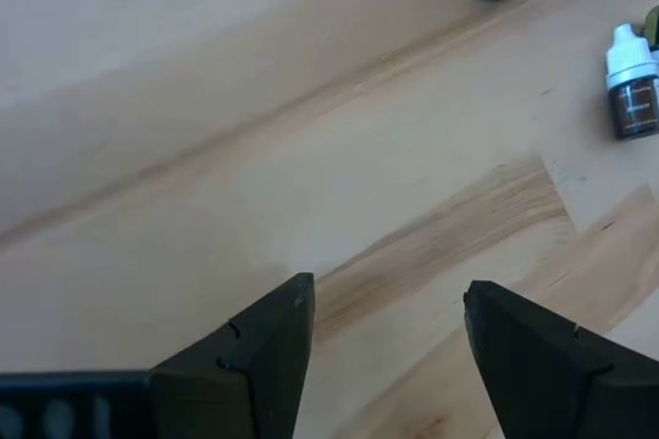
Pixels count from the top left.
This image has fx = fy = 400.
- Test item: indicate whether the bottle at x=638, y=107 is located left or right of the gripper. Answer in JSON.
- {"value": "right"}
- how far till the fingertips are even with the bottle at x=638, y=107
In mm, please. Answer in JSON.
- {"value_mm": 78}
